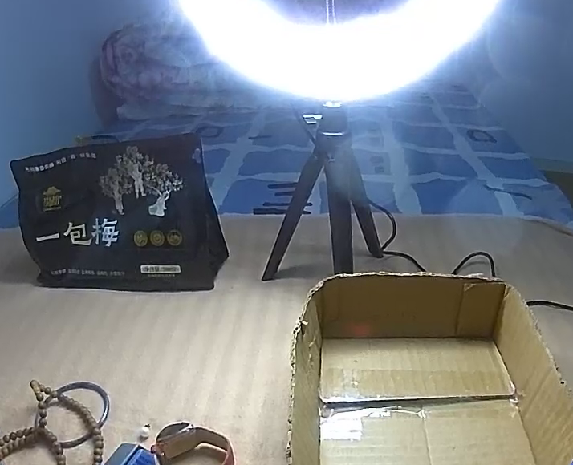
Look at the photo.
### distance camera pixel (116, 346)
That's 444 millimetres.

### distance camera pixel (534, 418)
That's 304 millimetres.

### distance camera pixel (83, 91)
That's 1144 millimetres.

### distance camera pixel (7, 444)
That's 336 millimetres.

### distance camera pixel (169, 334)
That's 456 millimetres.

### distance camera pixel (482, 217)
That's 621 millimetres.

